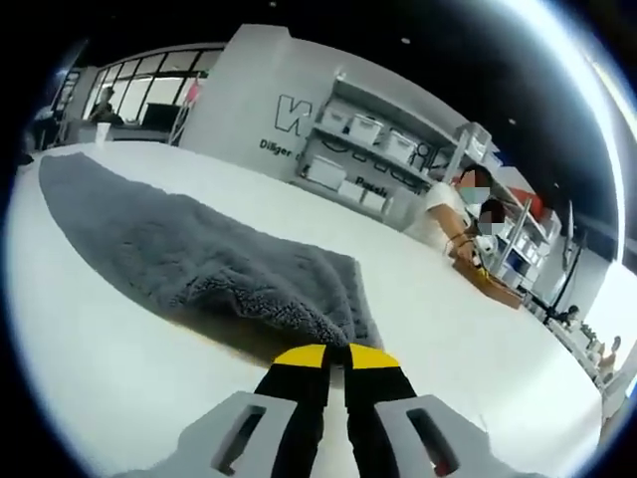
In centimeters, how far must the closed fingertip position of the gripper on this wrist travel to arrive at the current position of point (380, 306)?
13.0

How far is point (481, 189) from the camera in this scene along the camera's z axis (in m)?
1.02

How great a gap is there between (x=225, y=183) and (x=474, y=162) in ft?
8.44

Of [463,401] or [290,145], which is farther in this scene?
[290,145]

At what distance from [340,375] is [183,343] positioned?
10.4cm

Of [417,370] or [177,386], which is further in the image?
[417,370]

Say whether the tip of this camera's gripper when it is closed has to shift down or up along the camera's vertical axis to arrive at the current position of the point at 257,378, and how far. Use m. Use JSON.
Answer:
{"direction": "down", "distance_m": 0.020}

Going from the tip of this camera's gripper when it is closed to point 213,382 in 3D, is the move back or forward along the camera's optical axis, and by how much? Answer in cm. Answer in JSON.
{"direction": "back", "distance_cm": 4.4}

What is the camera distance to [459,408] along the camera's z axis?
11.7cm

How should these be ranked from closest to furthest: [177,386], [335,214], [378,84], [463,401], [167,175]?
[177,386], [463,401], [167,175], [335,214], [378,84]

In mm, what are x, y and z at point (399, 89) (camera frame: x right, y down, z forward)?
(913, -2113, 2094)

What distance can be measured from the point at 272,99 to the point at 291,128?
0.51 metres

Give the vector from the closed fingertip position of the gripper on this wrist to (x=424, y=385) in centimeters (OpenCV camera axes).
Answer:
(6.8, 6.1, 1.1)

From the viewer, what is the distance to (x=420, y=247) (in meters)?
0.85

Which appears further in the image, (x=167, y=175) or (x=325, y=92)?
(x=325, y=92)

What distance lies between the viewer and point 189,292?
0.11m

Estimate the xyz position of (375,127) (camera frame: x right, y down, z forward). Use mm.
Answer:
(419, -1122, 1703)

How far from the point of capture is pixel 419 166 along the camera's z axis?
2.51 meters

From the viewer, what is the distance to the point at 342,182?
82.65 inches

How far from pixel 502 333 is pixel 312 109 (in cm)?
274.0

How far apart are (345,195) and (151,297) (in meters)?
2.14

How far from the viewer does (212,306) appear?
125 millimetres

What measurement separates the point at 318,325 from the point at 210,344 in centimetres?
7.0

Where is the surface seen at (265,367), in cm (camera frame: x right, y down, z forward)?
(-4.0, 7.3, 11.0)

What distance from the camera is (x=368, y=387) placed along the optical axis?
2.81 inches

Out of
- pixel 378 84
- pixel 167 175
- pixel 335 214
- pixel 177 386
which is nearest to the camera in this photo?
pixel 177 386

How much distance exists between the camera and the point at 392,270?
0.40 meters
